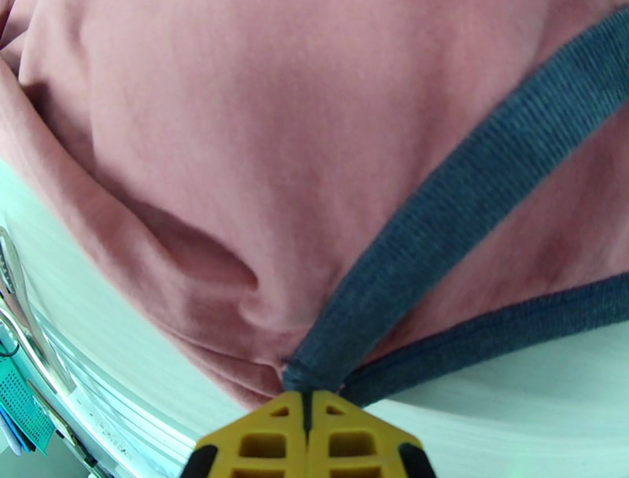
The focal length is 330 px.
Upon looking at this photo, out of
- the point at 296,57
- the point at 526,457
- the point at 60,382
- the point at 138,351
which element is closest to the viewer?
the point at 296,57

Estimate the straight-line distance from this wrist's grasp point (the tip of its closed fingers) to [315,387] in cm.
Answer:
0.7

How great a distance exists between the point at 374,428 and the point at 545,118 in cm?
7.8

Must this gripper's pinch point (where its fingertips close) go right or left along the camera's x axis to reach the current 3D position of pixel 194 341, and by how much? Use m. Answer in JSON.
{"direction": "left", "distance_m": 0.042}

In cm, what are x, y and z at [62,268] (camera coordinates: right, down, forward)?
(-13.6, 1.4, 13.9)

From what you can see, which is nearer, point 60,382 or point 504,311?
point 504,311

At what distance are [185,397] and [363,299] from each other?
0.370ft

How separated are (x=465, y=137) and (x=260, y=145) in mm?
46

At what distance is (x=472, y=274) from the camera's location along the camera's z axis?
0.070 metres

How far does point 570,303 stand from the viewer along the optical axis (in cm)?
6.2

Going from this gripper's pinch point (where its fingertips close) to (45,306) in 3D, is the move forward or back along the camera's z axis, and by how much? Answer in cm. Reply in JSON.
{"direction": "forward", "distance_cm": 8.8}

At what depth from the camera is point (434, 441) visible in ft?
0.320

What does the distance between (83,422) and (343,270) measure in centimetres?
26.1

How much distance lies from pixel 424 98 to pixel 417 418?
9.5 cm

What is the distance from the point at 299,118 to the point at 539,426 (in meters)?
0.126

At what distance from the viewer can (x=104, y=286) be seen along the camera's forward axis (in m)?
0.125

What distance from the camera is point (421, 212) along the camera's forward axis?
0.067 metres

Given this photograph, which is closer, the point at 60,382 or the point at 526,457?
the point at 526,457

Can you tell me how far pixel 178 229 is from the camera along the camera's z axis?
95 mm

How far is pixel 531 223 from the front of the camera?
6.1cm

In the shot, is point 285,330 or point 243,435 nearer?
point 243,435

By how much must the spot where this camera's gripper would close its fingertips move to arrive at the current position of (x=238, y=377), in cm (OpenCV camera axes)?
(-2.8, -0.3, 1.5)

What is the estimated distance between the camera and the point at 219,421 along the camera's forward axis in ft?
0.447

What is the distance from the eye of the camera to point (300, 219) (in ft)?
0.259

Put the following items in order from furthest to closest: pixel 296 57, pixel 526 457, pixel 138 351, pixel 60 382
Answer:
pixel 60 382 > pixel 138 351 > pixel 526 457 > pixel 296 57

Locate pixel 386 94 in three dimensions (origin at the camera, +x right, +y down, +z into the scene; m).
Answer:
(0.015, -0.030, 0.061)

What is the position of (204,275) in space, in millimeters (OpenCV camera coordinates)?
(-32, 10, 94)
